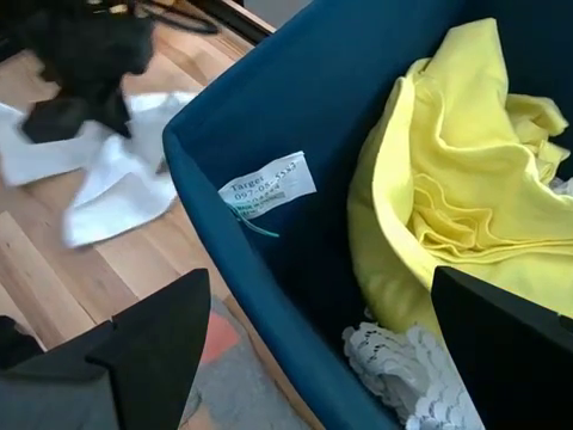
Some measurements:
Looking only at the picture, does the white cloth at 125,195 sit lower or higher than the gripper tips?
higher
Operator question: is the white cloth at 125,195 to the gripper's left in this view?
yep
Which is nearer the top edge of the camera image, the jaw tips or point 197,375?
the jaw tips
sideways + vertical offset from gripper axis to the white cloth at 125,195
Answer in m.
left 0.192 m, then down 0.072 m
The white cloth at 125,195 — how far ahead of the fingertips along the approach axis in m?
0.305 m
